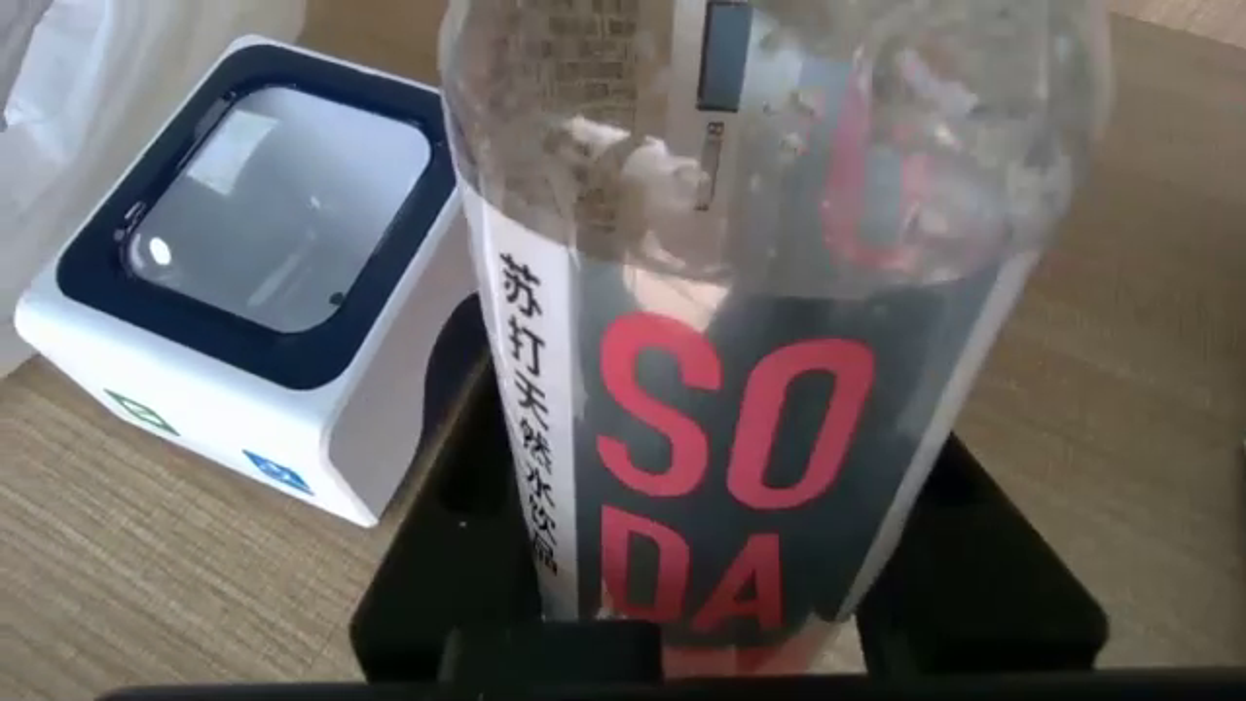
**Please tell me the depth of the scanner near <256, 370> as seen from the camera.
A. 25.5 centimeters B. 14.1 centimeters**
B

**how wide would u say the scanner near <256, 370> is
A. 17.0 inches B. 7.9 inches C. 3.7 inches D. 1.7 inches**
C

